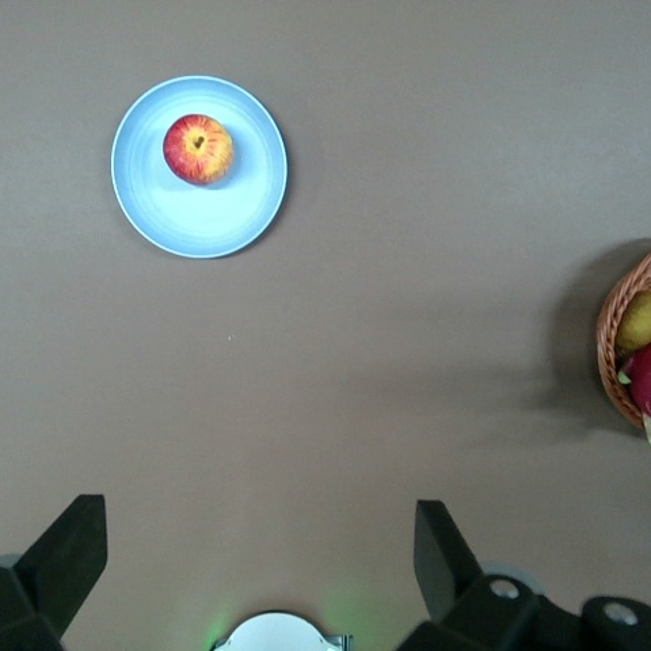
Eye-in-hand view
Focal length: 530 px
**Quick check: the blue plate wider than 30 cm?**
no

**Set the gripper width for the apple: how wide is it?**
7.2 cm

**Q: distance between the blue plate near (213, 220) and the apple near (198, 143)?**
9.8 cm

